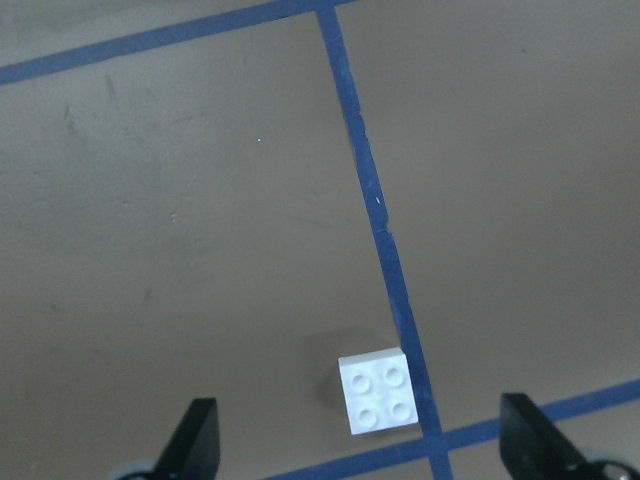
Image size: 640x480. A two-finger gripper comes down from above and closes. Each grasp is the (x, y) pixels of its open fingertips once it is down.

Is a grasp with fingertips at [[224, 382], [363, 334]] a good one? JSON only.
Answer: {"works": false, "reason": "slips"}

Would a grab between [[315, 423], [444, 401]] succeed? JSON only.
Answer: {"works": true}

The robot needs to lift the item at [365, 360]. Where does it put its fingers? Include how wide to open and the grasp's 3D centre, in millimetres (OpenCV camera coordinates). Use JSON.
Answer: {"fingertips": [[321, 395], [429, 376]], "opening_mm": 54, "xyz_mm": [26, 72, 230]}

